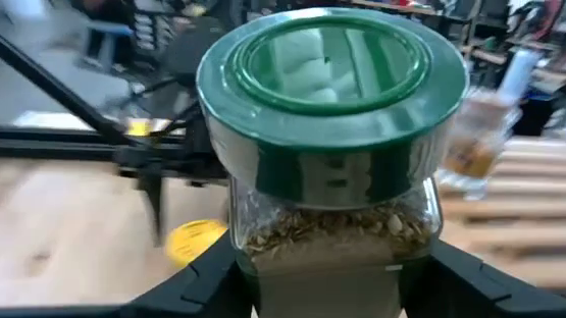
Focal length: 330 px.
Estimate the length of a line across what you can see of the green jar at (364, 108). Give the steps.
Physical span ≈ 4.5 cm
Opposite edges: (204, 108), (456, 108)
Span in the image = 456 − 204 = 252 px
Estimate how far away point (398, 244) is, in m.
0.072
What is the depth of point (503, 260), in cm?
40.8
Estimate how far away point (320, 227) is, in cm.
7.2
